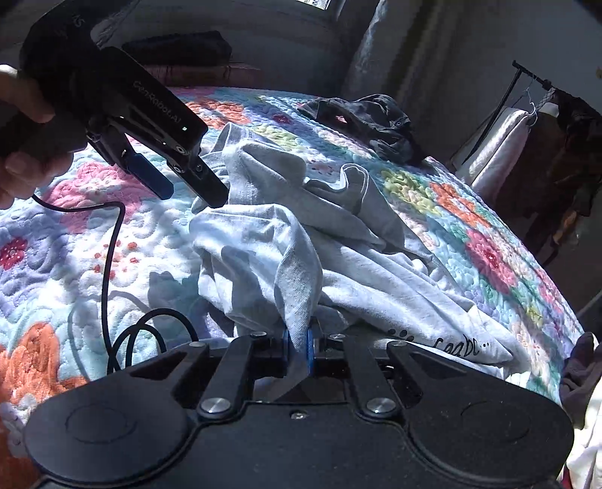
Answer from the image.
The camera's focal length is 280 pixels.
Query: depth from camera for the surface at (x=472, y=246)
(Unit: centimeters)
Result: The surface at (x=472, y=246) sits about 44.8 centimeters away.
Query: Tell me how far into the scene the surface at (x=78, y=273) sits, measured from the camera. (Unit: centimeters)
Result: The depth is 20.7 centimeters.
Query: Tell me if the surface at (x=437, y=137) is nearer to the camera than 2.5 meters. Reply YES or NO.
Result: YES.
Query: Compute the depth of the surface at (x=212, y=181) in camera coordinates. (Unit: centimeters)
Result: 16.5 centimeters.
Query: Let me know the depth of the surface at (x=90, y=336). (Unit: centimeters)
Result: Around 17.6 centimeters.
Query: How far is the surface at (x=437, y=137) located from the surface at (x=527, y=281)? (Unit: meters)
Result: approx 0.937 meters
